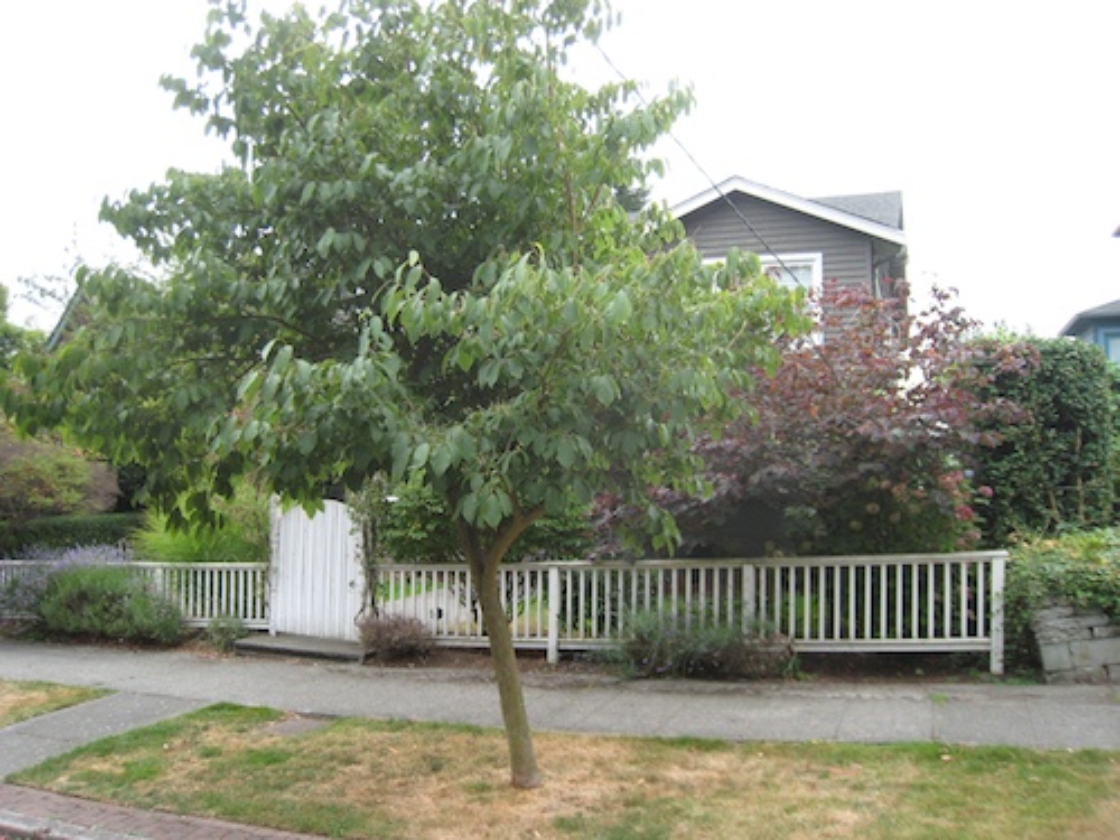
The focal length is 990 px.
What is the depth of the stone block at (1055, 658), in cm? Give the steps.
Endpoints: (1039, 658), (1072, 658)
Physical span ≈ 25.4 cm
Apparent span = 1072 − 1039 = 33 px
Distance = focal length × physical span ÷ apparent span = 990 × 25.4 ÷ 33 = 762.0 cm
